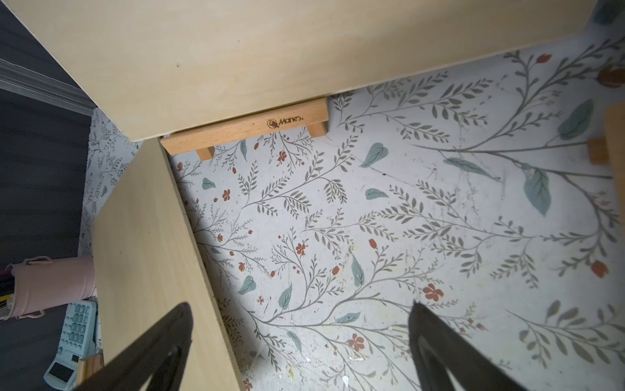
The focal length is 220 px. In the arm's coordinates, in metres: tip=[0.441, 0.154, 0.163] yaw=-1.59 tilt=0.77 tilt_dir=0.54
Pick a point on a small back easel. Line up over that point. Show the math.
Small back easel: at (250, 127)
Spot straight below the gripper: (370, 268)
Gap right in the image ≈ -0.101 m
Gap up in the image ≈ 0.133 m
Image right, in the arm's axes = (cos(yaw), sin(yaw)) = (cos(-1.59), sin(-1.59)) = (-0.019, -1.000)
Image up, in the arm's axes = (-sin(yaw), cos(yaw)) = (1.000, -0.019)
Move = gap right × image right + gap up × image up = -0.101 × (-0.019, -1.000) + 0.133 × (1.000, -0.019) = (0.135, 0.098) m
Target = tip + move = (0.441, 0.154) + (0.135, 0.098) = (0.576, 0.252) m
Distance to move = √(0.135² + 0.098²) = 0.167 m
Lined up before moving (within 0.02 m)? 0.167 ≥ 0.02, so no
